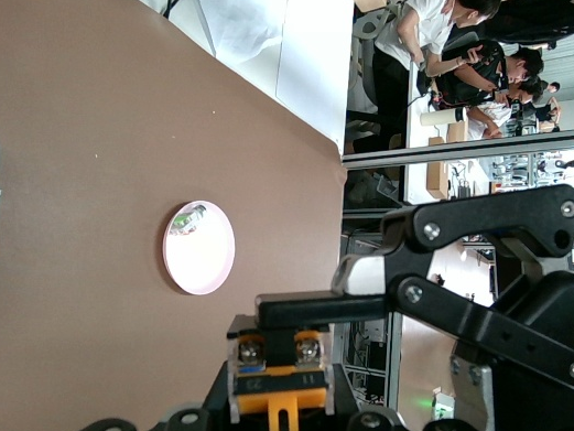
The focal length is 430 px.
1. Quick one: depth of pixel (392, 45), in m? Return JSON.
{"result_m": 2.288}
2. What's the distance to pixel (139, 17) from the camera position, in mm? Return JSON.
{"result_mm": 765}
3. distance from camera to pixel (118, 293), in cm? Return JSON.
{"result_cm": 70.3}
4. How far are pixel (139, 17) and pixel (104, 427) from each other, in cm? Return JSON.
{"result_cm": 79.2}
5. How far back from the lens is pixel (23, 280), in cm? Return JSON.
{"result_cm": 58.6}
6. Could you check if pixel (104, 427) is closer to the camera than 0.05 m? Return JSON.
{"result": false}
